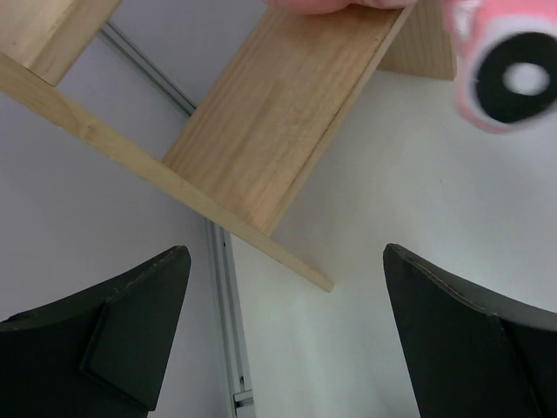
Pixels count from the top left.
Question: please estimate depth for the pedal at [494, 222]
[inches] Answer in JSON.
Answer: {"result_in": null}

